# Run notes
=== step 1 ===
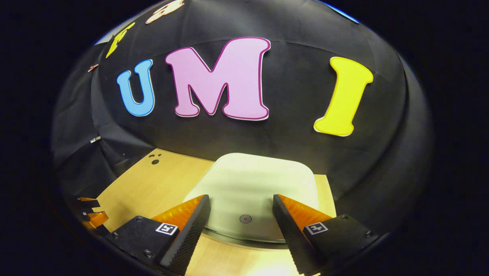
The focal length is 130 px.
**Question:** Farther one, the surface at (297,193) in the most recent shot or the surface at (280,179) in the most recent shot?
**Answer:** surface at (280,179) in the most recent shot

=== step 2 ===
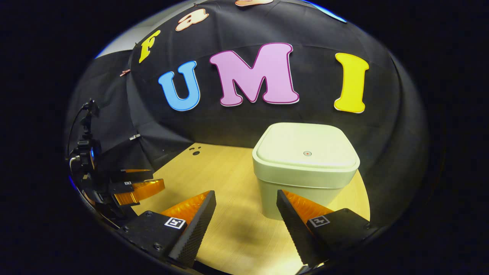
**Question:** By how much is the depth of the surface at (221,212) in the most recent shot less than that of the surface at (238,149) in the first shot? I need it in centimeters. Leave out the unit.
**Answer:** 17.6

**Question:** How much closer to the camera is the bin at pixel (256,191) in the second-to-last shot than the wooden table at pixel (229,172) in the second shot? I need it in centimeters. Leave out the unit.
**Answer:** 38.1

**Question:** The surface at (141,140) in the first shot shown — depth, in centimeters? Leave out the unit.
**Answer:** 67.8

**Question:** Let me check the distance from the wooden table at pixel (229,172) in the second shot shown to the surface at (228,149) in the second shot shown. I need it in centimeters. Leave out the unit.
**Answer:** 24.7

